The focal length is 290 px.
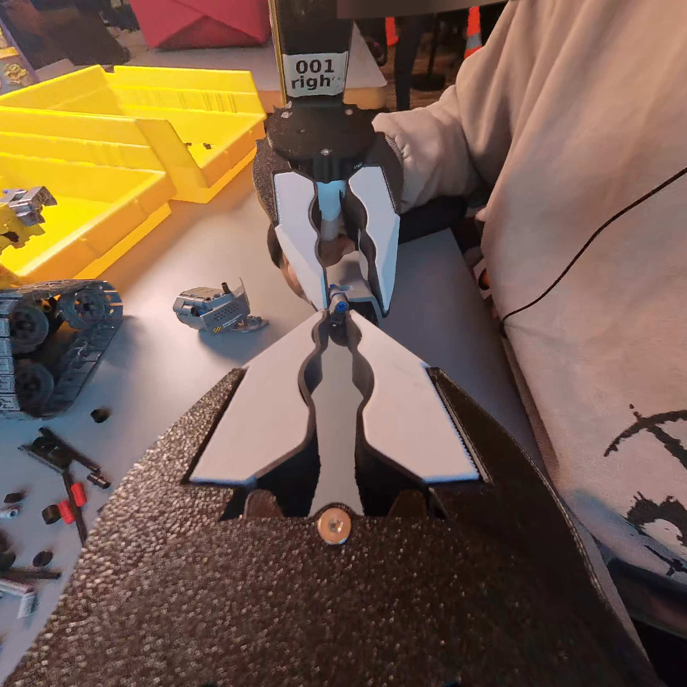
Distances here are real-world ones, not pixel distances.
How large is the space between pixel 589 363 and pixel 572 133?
0.136m

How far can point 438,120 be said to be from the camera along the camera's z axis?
0.296 metres

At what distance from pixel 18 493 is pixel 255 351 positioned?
17.3 centimetres

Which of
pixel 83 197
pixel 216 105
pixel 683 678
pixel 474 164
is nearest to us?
pixel 683 678

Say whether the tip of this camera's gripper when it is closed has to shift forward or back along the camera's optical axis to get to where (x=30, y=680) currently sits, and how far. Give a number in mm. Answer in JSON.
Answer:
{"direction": "back", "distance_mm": 113}

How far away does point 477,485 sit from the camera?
63 mm

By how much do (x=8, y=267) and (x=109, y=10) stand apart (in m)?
3.712

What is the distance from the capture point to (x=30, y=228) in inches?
8.66

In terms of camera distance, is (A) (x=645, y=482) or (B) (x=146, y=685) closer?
(B) (x=146, y=685)

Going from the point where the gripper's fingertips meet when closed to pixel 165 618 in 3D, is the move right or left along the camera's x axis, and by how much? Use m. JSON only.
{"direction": "left", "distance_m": 0.026}

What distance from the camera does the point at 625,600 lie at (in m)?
0.171

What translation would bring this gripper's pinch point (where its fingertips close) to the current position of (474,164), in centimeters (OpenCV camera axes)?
(14.5, -18.4, 16.7)

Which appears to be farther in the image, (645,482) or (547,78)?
(547,78)

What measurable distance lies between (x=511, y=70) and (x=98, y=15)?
3.691 metres

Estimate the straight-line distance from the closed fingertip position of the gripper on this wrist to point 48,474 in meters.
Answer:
0.230

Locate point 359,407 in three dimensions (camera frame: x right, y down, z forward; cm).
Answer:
(1.2, 4.9, 22.1)

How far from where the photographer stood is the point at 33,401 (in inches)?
8.34

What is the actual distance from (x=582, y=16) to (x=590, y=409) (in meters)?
0.219

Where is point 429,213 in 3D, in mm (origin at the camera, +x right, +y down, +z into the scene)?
(103, -155, 344)

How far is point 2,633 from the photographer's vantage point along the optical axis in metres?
0.150

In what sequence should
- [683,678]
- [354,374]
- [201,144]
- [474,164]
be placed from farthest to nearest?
[201,144] → [474,164] → [683,678] → [354,374]

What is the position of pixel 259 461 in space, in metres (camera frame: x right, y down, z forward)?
(-0.020, 0.027, 0.067)

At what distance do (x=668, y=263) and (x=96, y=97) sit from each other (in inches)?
29.55

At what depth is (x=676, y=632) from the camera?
0.161 m

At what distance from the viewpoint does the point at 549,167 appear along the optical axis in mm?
184

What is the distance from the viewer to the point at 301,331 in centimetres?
11.5

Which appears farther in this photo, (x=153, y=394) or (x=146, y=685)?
(x=153, y=394)
